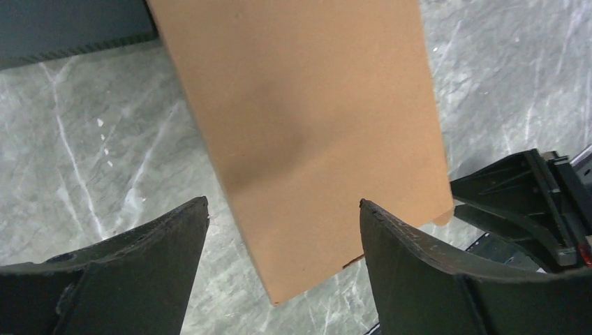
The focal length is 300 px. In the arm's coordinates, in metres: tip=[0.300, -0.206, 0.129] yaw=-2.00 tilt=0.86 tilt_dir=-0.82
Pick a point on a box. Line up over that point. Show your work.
Box: pixel (303, 71)
Where the gripper would land: (253, 187)
Gap right in the picture ≈ 0.031 m
Gap up in the picture ≈ 0.076 m
Picture right, in the arm's axes = (cos(yaw), sin(yaw)) = (cos(-2.00), sin(-2.00)) = (-0.416, -0.909)
Picture up, in the arm's axes = (-sin(yaw), cos(yaw)) = (0.909, -0.416)
Move = gap right × picture right + gap up × picture up = 0.031 × (-0.416, -0.909) + 0.076 × (0.909, -0.416) = (0.056, -0.060) m
Target = tip + move = (0.300, -0.206) + (0.056, -0.060) = (0.356, -0.266) m
Length of the move = √(0.056² + (-0.060)²) = 0.082 m
Lined up to begin with (within 0.02 m)? 0.082 ≥ 0.02, so no
